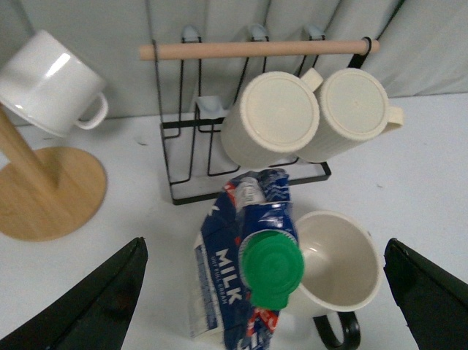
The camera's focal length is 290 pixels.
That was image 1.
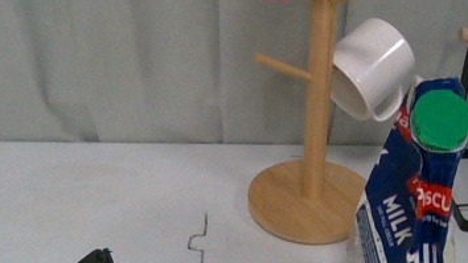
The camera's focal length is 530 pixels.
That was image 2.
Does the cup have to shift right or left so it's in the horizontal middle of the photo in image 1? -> Right.
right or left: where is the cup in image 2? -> Right.
